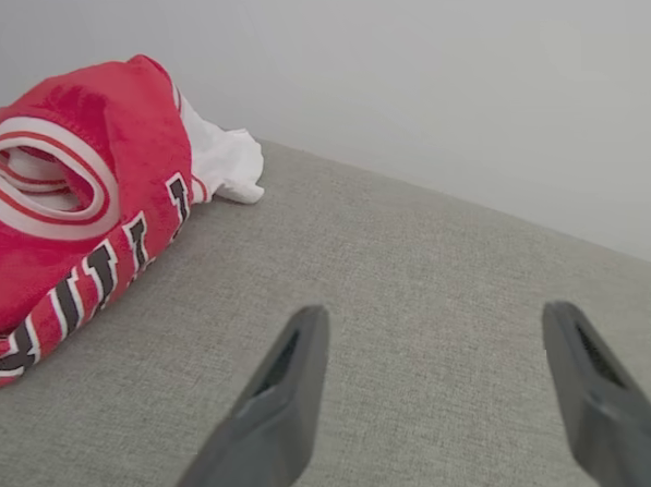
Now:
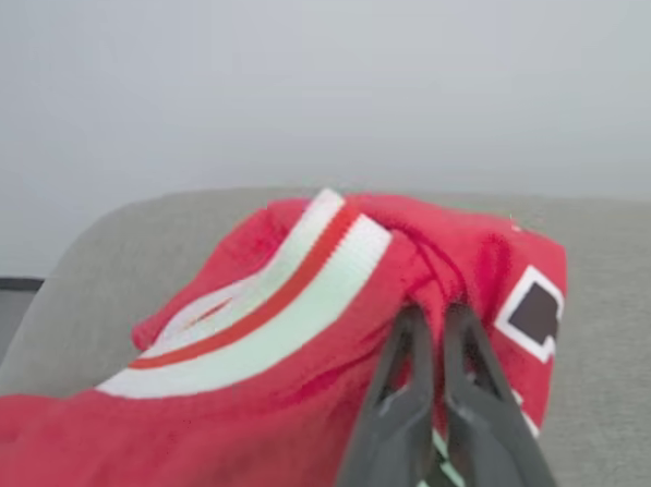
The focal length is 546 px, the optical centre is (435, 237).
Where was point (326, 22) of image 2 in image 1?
[222, 20]
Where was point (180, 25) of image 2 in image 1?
[102, 3]
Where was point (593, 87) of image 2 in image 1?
[429, 112]
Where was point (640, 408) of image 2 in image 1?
[393, 265]
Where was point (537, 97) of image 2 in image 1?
[384, 114]
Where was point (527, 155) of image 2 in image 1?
[375, 167]
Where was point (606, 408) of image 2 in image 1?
[364, 259]
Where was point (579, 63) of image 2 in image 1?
[418, 89]
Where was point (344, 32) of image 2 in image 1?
[235, 31]
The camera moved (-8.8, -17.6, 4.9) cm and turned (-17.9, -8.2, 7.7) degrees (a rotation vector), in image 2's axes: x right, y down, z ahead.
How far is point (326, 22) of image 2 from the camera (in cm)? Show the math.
In image 1: (222, 20)
Lens distortion: small
Without the rotation = (222, 20) rotated by (17.9, 8.2, -7.7) degrees = (235, -161)
Parallax in y = -161 - 22 = -183 px
Pixels from centre = -161 - 237 = -398 px
Depth = (focal length * move down - pixels from centre * move ahead) / parallax = (546 * (-17.6) - (-398) * 4.9) / (-183) = (-9609.6 - (-1950.2)) / (-183) = -7659.4 / (-183) = 41.9 cm
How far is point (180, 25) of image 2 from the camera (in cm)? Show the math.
In image 1: (102, 3)
Lens distortion: small
Without the rotation = (102, 3) rotated by (17.9, 8.2, -7.7) degrees = (109, -153)
Parallax in y = -153 - 25 = -178 px
Pixels from centre = -153 - 237 = -390 px
Depth = (focal length * move down - pixels from centre * move ahead) / parallax = (546 * (-17.6) - (-390) * 4.9) / (-178) = (-9609.6 - (-1911)) / (-178) = -7698.6 / (-178) = 43.3 cm
